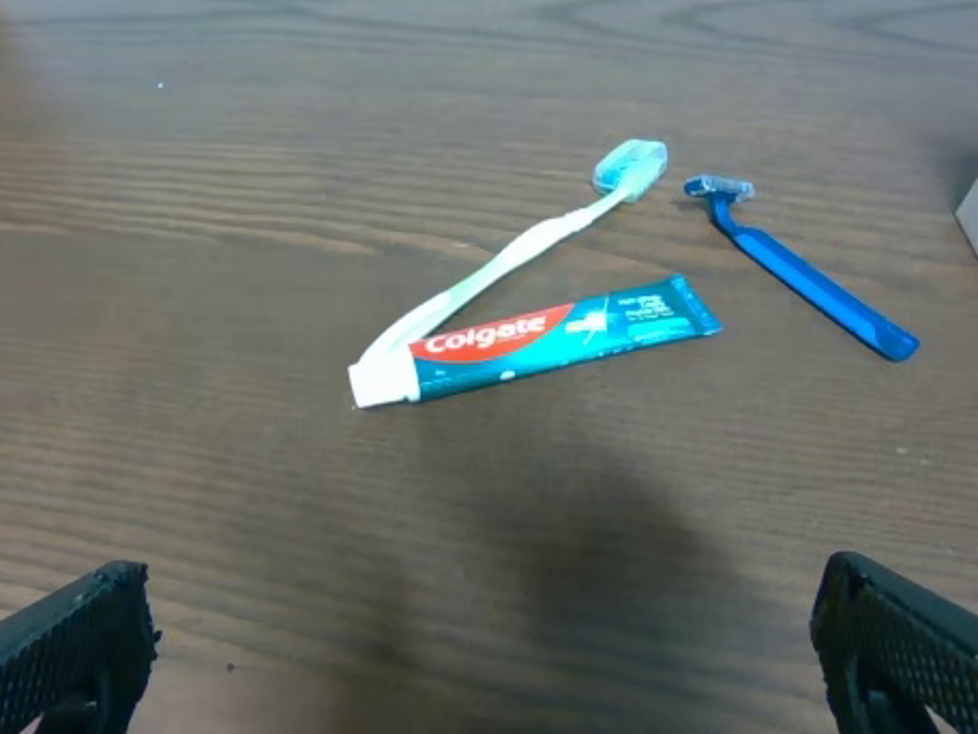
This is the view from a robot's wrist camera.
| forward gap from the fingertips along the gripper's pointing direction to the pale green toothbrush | 23 cm. |
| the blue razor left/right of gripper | Right. |
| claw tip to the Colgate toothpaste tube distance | 18 cm. |
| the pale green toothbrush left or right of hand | Right. |
